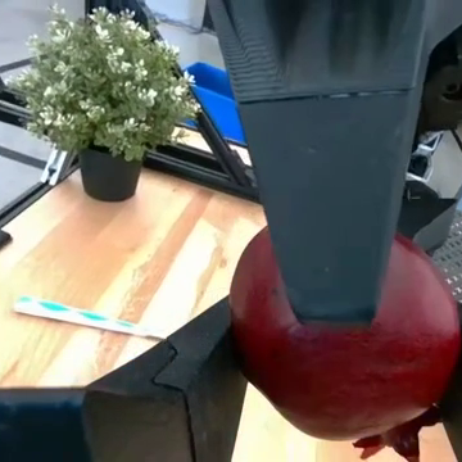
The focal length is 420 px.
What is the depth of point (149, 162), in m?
0.619
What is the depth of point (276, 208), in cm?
6.5
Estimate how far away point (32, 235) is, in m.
0.452
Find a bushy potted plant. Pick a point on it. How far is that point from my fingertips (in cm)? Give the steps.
Where the fingertips would meet: at (330, 303), depth ~ 10.9 cm
Bushy potted plant: at (107, 96), depth ~ 42.5 cm
Ahead = object depth - fingertip depth = 42.5 - 10.9 = 31.6 cm
Right of the fingertips ~ -19.9 cm
Down from the fingertips ~ -15.9 cm
Straight-line distance = sqrt(ahead**2 + right**2 + down**2) = sqrt(31.6**2 + (-19.9)**2 + (-15.9)**2) = 40.6 cm
